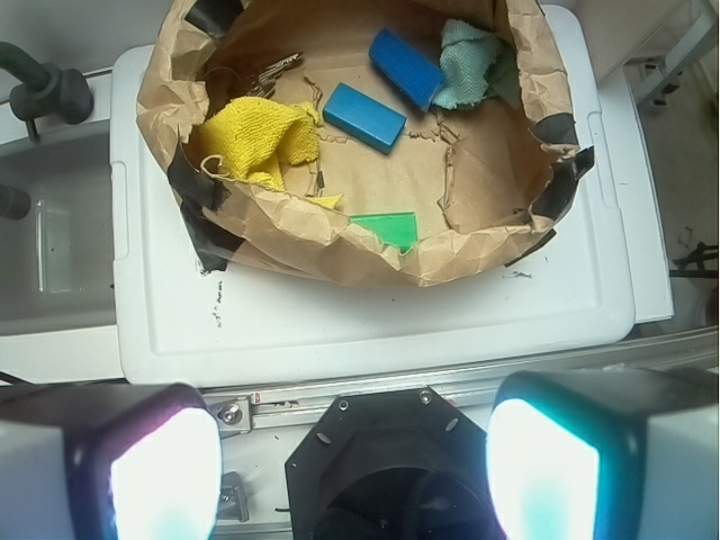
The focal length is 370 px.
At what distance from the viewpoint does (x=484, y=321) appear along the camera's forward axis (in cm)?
29.8

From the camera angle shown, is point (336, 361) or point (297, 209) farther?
point (336, 361)

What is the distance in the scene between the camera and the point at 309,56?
30.3cm

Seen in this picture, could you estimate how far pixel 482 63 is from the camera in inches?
10.24

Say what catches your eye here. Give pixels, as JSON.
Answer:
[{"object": "black base plate", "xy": [388, 478]}]

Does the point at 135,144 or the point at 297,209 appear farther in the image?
the point at 135,144

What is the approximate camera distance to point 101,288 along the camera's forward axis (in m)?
0.322

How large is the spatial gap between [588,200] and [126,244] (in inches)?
15.51

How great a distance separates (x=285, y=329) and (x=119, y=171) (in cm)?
19.8

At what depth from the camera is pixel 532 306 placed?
0.299 metres

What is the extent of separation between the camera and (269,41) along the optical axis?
293 mm

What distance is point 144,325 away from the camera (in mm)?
298

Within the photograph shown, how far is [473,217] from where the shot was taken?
11.40 inches

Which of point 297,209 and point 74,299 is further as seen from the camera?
point 74,299

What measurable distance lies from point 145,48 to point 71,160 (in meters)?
0.124

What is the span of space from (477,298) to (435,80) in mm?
173

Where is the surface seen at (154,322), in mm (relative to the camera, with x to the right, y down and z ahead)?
(-153, 38, 299)

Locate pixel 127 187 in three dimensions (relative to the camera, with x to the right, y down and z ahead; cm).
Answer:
(-18.4, -7.5, 31.0)
